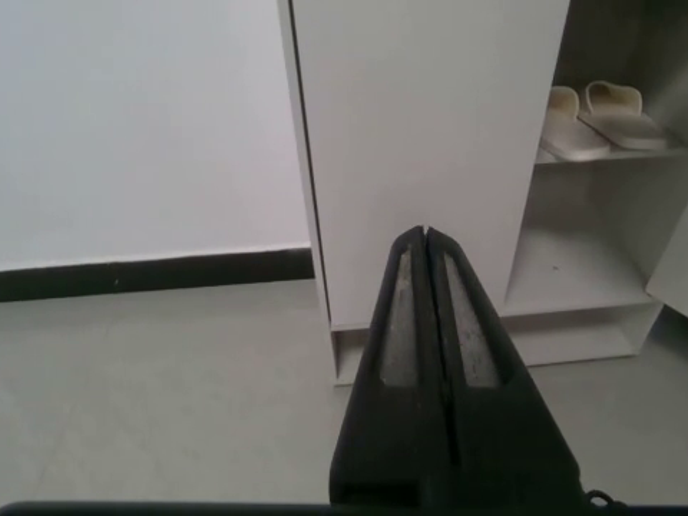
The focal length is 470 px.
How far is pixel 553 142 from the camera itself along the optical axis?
1.729 ft

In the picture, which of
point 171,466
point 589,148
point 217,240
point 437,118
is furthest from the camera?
point 217,240

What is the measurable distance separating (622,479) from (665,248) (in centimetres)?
30.5

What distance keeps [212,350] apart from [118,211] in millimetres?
266

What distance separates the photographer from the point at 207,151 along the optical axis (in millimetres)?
718

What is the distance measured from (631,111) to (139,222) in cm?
74.5

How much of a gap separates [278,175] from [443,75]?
39.8 cm

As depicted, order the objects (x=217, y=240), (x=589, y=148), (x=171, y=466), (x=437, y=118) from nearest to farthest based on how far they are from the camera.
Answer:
(x=437, y=118) < (x=589, y=148) < (x=171, y=466) < (x=217, y=240)

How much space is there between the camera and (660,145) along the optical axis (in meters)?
0.520

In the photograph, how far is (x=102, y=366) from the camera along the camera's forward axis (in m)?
0.758

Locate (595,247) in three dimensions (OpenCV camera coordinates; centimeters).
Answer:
(38.9, -1.7, 69.3)

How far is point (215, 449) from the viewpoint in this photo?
2.080ft

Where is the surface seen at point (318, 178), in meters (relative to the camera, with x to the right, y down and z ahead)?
(-0.023, -0.075, 0.449)

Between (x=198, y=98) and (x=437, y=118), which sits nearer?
(x=437, y=118)

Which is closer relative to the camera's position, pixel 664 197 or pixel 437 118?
pixel 437 118

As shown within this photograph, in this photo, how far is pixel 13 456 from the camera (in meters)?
0.656

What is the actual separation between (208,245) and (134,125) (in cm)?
22.2

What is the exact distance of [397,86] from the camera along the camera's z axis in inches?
15.77

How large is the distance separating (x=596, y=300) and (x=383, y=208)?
35.3 centimetres

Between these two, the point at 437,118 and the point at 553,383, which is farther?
the point at 553,383

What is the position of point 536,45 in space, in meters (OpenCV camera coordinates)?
(0.164, -0.182, 0.388)

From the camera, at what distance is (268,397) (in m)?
0.687

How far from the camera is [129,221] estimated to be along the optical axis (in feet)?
2.592
